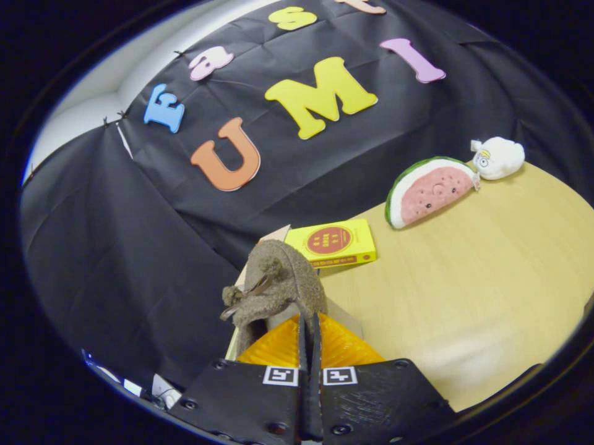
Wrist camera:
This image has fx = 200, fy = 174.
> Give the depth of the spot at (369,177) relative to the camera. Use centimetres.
76.5 centimeters
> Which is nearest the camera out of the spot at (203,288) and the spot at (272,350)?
The spot at (272,350)
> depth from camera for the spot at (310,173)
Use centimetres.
80.1 centimeters
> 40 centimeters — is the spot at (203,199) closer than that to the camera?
No
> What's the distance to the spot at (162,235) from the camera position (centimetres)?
85.8 centimeters
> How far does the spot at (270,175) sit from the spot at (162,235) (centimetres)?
66.3 centimeters
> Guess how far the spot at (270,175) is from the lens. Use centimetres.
83.4 centimeters
